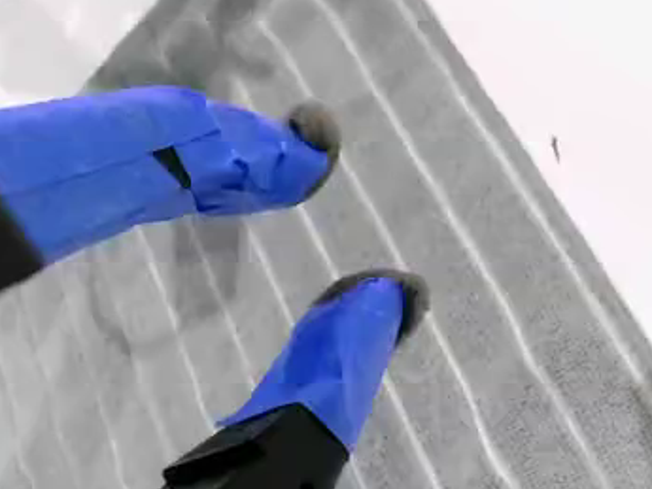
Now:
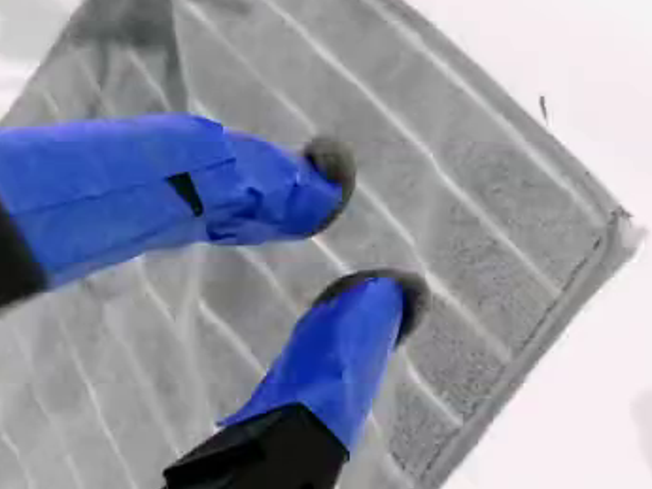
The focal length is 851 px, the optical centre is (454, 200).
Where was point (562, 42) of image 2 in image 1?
[575, 81]
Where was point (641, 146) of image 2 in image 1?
out of view
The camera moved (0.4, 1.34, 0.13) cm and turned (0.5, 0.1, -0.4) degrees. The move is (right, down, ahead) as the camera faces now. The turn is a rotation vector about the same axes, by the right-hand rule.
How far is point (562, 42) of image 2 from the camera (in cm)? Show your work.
In image 1: (575, 81)
Lens distortion: small
With the camera's turn undone = (575, 81) rotated by (-0.5, -0.1, 0.4) degrees = (574, 89)
Parallax in y = 89 - 42 = 47 px
Pixels from centre = 89 - 200 = -111 px
Depth = (focal length * move down - pixels from centre * move ahead) / parallax = (851 * 1.34 - (-111) * 0.13) / 47 = (1140.34 - (-14.43)) / 47 = 1154.77 / 47 = 24.6 cm
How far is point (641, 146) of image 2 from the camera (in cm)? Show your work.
In image 1: out of view, so can't triangulate
Estimated depth: about 23.0 cm
